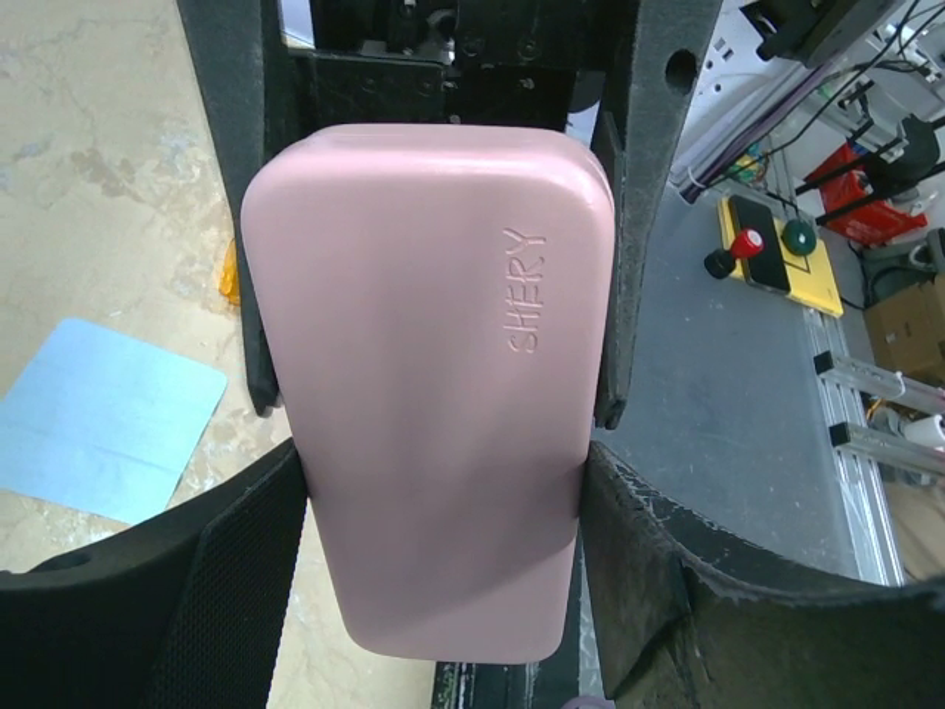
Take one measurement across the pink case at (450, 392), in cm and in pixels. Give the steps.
True size ≈ 6.3 cm
Edge pixels: (280, 387), (593, 398)
Size in pixels = sqrt((593 - 280)^2 + (398 - 387)^2) = 313 px
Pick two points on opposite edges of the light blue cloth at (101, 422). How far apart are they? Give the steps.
True size ≈ 14.0 cm
Edge pixels: (70, 508), (133, 339)
Size in pixels = sqrt((133 - 70)^2 + (508 - 339)^2) = 180 px
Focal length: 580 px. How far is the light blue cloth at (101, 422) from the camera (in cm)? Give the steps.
Distance = focal length * true size / size in pixels = 580 * 14.0 / 180 = 45.1 cm
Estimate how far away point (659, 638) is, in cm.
8.1
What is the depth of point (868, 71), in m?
0.72
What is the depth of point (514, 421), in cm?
11.8
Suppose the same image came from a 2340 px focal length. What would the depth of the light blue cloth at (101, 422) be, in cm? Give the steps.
Distance = focal length * true size / size in pixels = 2340 * 14.0 / 180 = 182.0 cm
